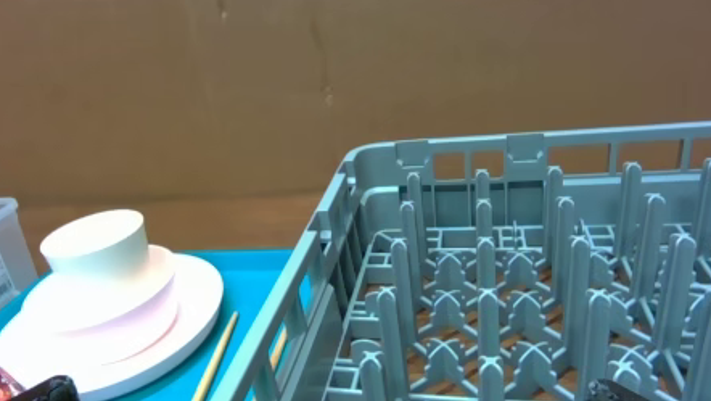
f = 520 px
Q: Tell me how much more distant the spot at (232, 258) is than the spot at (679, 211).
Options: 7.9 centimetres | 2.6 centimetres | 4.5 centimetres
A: 7.9 centimetres
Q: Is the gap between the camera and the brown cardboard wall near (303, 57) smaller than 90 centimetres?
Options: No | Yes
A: Yes
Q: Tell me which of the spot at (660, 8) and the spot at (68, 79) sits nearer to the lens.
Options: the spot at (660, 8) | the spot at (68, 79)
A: the spot at (660, 8)
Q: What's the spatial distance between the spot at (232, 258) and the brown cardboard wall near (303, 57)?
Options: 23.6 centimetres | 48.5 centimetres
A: 23.6 centimetres
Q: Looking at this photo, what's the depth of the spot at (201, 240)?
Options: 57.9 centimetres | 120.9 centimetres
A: 57.9 centimetres
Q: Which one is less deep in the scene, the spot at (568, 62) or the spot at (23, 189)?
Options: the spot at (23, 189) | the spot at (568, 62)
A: the spot at (568, 62)
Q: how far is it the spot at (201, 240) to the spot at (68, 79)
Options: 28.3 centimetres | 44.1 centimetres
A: 28.3 centimetres
